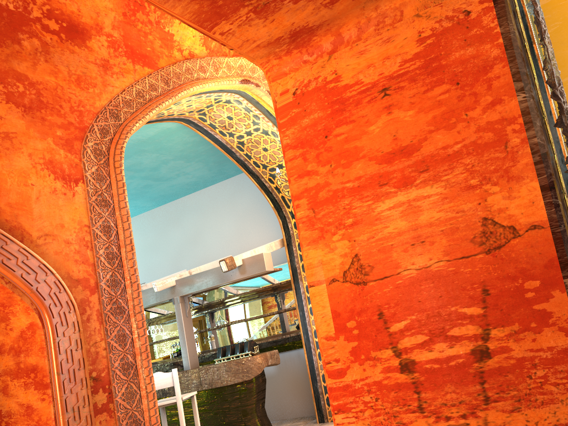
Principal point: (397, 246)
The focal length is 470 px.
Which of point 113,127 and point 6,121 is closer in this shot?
point 6,121

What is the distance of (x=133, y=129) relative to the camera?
3.91 m

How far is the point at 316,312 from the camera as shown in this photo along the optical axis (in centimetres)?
210

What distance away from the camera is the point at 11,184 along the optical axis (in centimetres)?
305

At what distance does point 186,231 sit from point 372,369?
27.0 ft

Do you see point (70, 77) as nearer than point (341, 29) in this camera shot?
No

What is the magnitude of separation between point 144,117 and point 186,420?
4.71 meters

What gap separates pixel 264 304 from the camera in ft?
27.1

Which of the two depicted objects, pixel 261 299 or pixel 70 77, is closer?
pixel 70 77

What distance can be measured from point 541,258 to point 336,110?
1.09 meters

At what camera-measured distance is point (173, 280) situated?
712 centimetres

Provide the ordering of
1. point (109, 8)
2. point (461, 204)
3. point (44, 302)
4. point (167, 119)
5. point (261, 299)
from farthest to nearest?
point (261, 299) > point (167, 119) > point (109, 8) > point (44, 302) > point (461, 204)

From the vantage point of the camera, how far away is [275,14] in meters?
1.88

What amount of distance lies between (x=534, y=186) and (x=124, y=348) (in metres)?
3.17

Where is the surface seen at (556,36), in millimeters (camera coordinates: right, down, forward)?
(2588, -3525, 7911)

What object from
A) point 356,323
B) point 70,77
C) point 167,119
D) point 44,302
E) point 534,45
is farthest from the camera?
point 167,119

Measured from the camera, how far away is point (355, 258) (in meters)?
2.03

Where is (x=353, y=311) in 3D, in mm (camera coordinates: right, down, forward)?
(-185, 277, 2028)

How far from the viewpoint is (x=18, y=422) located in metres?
3.07

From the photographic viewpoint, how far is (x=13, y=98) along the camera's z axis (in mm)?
3186

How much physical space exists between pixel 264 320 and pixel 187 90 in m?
4.63

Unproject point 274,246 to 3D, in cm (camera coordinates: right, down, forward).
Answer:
(-193, 0, 740)

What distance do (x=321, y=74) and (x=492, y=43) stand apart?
2.51ft
